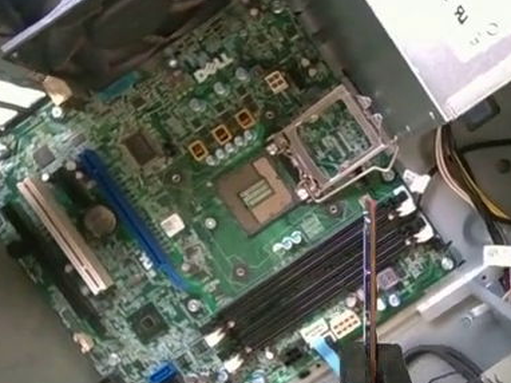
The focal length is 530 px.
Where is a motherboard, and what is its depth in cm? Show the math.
Pixel: (179, 209)
Endpoints: (63, 319), (376, 118)
Apparent span = sqrt((376 - 63)^2 + (319 - 118)^2) = 372 px
Physical span: about 24.7 cm
Distance = focal length * physical span / apparent span = 530 * 24.7 / 372 = 35.2 cm
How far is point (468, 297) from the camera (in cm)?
37.1
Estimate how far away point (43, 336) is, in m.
0.334
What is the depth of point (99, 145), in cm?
34.7
